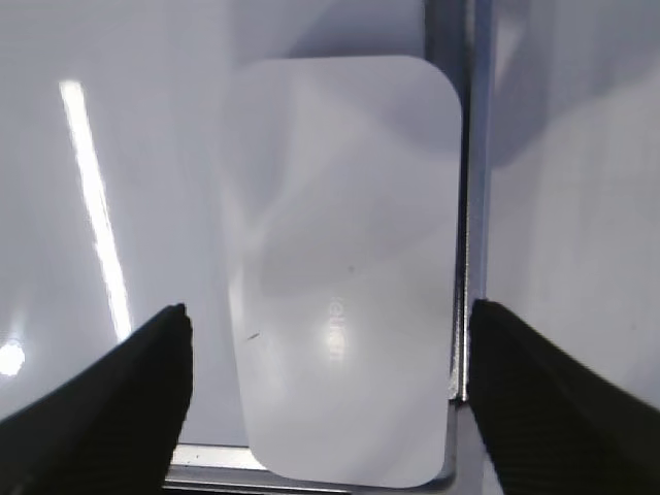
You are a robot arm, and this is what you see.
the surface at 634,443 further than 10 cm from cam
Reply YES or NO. NO
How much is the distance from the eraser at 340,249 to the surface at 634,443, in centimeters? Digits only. 8.3
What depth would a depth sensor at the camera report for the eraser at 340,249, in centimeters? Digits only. 13.7
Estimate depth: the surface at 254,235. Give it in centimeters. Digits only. 14.0
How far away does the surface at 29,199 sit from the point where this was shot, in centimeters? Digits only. 18.7
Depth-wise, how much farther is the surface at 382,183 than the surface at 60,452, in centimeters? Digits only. 6.5
